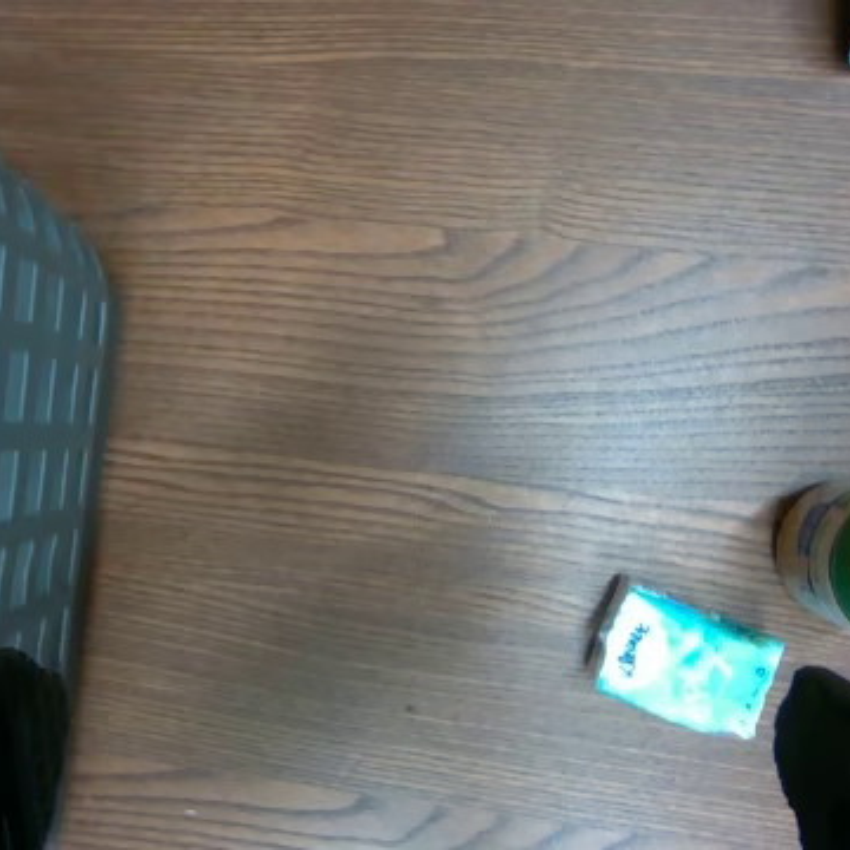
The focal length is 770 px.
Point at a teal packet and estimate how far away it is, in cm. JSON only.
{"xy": [681, 662], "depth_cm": 34.3}
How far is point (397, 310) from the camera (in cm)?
38.6
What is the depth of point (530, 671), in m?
0.376
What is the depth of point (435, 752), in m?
0.379
